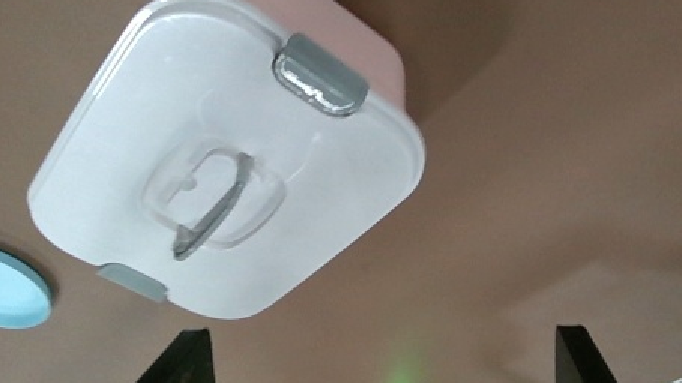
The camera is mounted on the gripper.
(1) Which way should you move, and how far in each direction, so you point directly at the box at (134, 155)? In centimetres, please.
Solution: left by 21 cm / up by 0 cm
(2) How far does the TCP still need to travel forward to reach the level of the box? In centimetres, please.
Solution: about 29 cm
